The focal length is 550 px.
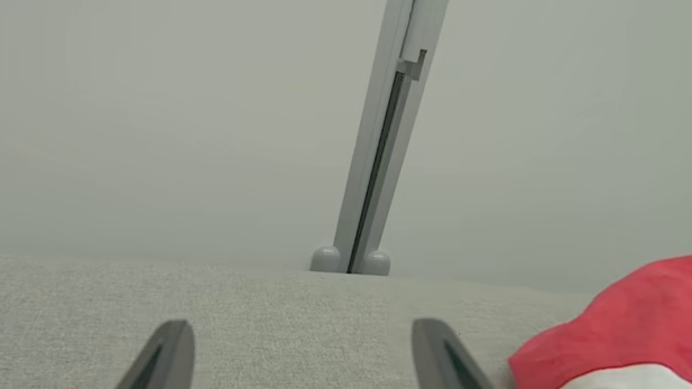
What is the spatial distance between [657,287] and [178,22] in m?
0.514

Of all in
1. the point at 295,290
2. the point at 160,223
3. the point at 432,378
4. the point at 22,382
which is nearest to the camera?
the point at 432,378

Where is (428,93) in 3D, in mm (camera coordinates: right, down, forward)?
(98, -118, 700)

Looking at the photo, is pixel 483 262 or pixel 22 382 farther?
pixel 483 262

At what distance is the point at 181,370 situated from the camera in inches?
3.46

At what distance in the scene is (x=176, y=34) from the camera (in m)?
0.607

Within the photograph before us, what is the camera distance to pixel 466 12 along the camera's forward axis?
0.675 m

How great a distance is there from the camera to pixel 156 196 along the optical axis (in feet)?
2.178

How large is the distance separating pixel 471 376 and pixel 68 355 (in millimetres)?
235

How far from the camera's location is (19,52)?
575 millimetres

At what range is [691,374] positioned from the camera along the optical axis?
0.226m

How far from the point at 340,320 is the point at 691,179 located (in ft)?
2.335

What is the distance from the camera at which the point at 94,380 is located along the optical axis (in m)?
0.237

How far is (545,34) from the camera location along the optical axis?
0.705 metres

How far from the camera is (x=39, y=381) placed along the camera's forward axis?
0.757 ft

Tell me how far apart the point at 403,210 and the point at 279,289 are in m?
0.401

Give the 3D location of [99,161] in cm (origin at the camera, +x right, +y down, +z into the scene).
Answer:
(-28.5, -3.8, 63.3)

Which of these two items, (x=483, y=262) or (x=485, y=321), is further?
(x=483, y=262)

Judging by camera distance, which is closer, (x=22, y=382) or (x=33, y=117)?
(x=22, y=382)

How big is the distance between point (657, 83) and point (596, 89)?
3.43 inches

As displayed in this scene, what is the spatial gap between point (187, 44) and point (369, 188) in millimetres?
282

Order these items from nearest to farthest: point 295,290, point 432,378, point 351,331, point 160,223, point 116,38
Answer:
point 432,378 < point 351,331 < point 295,290 < point 116,38 < point 160,223

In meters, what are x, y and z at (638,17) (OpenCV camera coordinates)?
(0.351, -0.210, 0.722)
